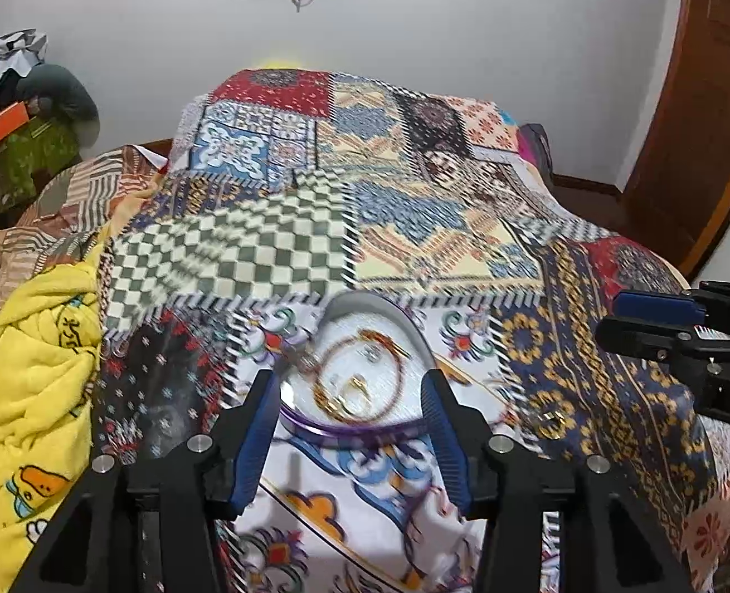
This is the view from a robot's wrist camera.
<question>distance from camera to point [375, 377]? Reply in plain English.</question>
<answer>The camera is 200 mm from point [375, 377].</answer>
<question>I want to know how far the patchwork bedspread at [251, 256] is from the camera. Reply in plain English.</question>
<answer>It's 255 mm away.</answer>
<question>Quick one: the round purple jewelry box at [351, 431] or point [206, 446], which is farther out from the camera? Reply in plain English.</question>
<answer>I'd go with the round purple jewelry box at [351, 431].</answer>
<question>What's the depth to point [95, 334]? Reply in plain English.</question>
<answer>301 mm or so.</answer>
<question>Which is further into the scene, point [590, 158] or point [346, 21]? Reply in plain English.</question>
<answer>It would be point [590, 158].</answer>
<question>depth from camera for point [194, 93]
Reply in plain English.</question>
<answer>Its depth is about 1122 mm.</answer>
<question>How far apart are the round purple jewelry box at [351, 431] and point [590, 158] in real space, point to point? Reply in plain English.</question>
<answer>Roughly 2182 mm.</answer>
